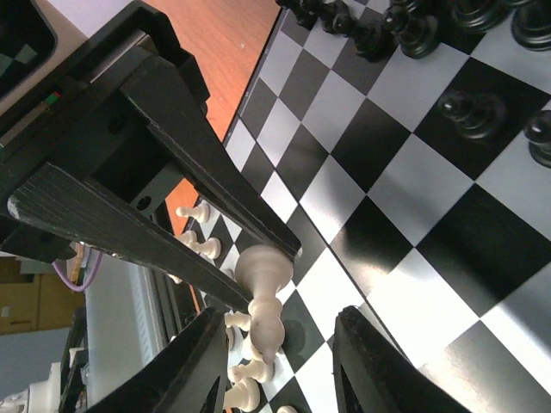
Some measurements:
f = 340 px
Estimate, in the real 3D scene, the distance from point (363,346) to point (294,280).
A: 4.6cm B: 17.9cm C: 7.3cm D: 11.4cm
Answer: D: 11.4cm
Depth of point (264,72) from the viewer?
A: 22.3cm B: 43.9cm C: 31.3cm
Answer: A: 22.3cm
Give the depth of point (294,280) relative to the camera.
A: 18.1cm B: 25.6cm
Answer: A: 18.1cm
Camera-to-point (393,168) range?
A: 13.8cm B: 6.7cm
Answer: A: 13.8cm
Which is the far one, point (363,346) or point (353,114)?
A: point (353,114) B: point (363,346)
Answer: A: point (353,114)
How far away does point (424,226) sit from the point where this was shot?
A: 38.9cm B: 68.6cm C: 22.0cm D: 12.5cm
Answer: D: 12.5cm
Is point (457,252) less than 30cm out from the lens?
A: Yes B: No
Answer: A: Yes
